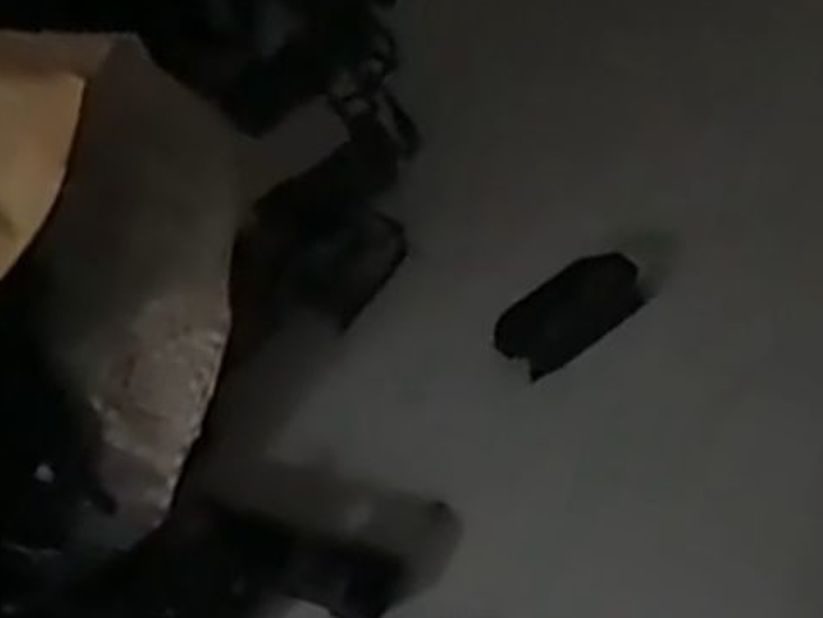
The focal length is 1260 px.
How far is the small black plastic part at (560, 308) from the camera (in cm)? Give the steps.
Edges: (505, 357), (634, 262)
Physical size ≈ 5.0 cm
Size in pixels = sqrt((634 - 505)^2 + (357 - 262)^2) = 160 px
Depth = focal length * physical size / size in pixels = 1260 * 5.0 / 160 = 39.4 cm
